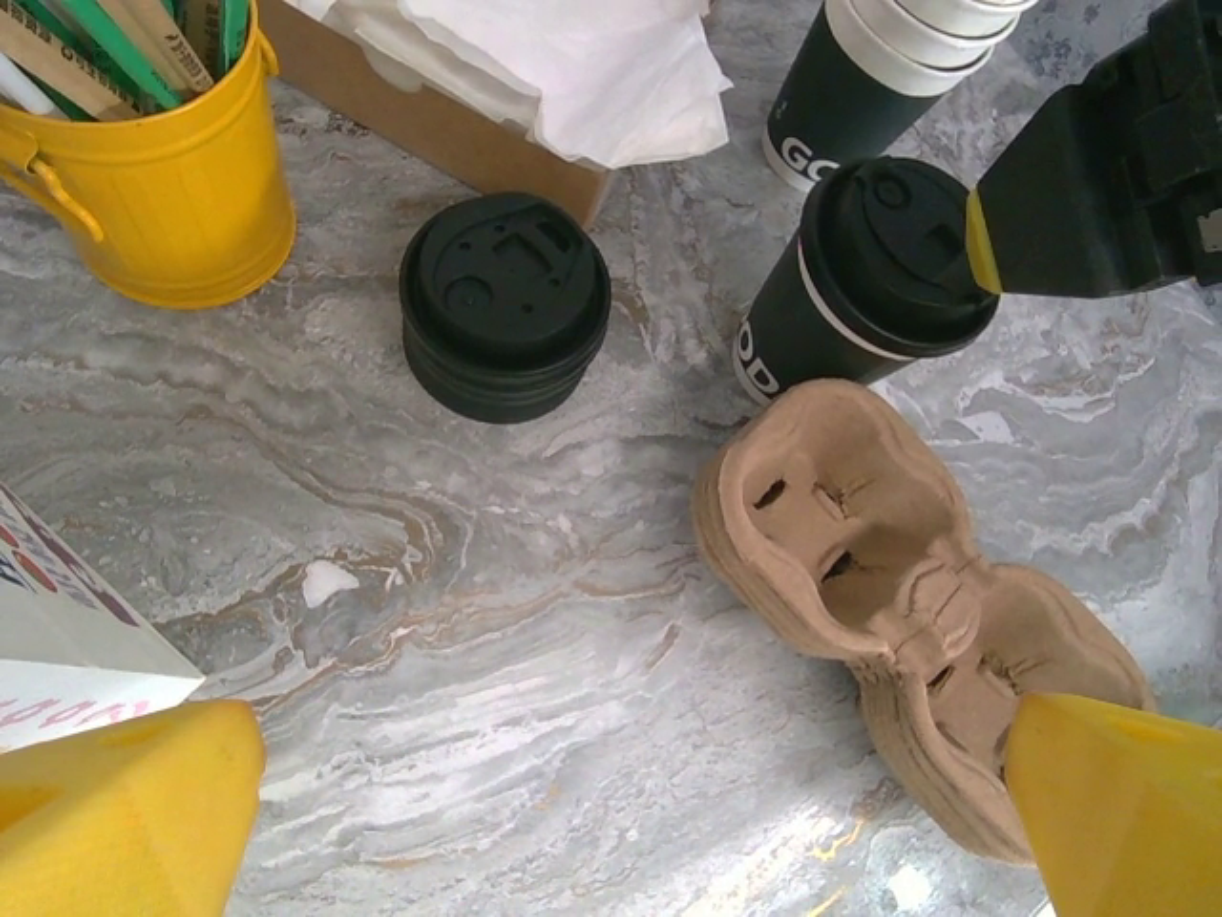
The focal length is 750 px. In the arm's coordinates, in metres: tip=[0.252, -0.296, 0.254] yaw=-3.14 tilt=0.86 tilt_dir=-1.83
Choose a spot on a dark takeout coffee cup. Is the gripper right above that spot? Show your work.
Dark takeout coffee cup: pixel (879, 258)
Spot straight below the gripper: (465, 747)
Gap right in the image ≈ 0.128 m
Gap up in the image ≈ 0.173 m
Image right, in the arm's axes = (cos(yaw), sin(yaw)) = (cos(-3.14), sin(-3.14)) = (-1.000, -0.002)
Image up, in the arm's axes = (-sin(yaw), cos(yaw)) = (0.002, -1.000)
Move = gap right × image right + gap up × image up = 0.128 × (-1.000, -0.002) + 0.173 × (0.002, -1.000) = (-0.128, -0.173) m
New position = tip + move = (0.252, -0.296) + (-0.128, -0.173) = (0.124, -0.469) m
Length of the move = √((-0.128)² + (-0.173)²) = 0.215 m
Lined up (within 0.02 m)? 0.215 ≥ 0.02, so no
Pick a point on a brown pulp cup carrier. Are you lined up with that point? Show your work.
Brown pulp cup carrier: pixel (860, 554)
Spot straight below the gripper: (465, 747)
Gap right in the image ≈ 0.169 m
Gap up in the image ≈ 0.084 m
Image right, in the arm's axes = (cos(yaw), sin(yaw)) = (cos(-3.14), sin(-3.14)) = (-1.000, -0.002)
Image up, in the arm's axes = (-sin(yaw), cos(yaw)) = (0.002, -1.000)
Move = gap right × image right + gap up × image up = 0.169 × (-1.000, -0.002) + 0.084 × (0.002, -1.000) = (-0.169, -0.084) m
New position = tip + move = (0.252, -0.296) + (-0.169, -0.084) = (0.083, -0.380) m
Length of the move = √((-0.169)² + (-0.084)²) = 0.189 m
Lined up (within 0.02 m)? 0.189 ≥ 0.02, so no
